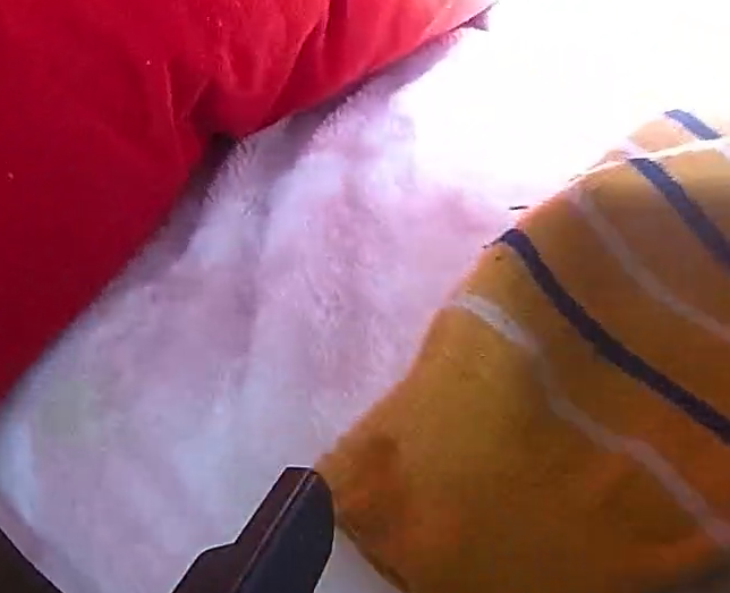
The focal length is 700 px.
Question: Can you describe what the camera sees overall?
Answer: The view shows several soft fabric items close together in bright light. There is a plush red item, a fluffy pale surface, and a mustard-yellow cloth with dark and light stripes. A dark gripper finger pokes in from the bottom, and the upper right is washed out by glare.

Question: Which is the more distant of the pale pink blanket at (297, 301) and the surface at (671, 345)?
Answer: pale pink blanket at (297, 301)

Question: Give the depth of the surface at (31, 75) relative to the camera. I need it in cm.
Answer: 17.5

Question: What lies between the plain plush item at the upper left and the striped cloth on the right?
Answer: A fluffy, pale pinkish-white fabric lies between them.

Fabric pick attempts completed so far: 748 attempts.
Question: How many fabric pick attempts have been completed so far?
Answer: So far, 748 attempts have been completed.

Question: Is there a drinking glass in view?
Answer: No, there isn't.

